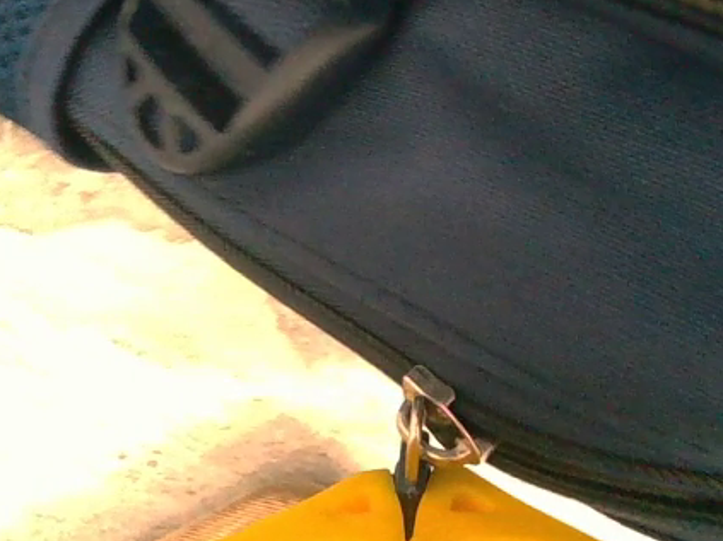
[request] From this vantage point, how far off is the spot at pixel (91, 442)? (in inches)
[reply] 6.9 in
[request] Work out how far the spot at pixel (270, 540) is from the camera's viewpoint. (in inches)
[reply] 2.9 in
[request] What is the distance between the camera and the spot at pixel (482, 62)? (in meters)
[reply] 0.084 m
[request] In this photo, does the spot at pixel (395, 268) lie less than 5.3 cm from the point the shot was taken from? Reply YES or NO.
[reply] NO
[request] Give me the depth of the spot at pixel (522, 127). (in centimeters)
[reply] 8.3 cm
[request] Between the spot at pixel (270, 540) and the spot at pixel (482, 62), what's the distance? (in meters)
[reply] 0.062 m
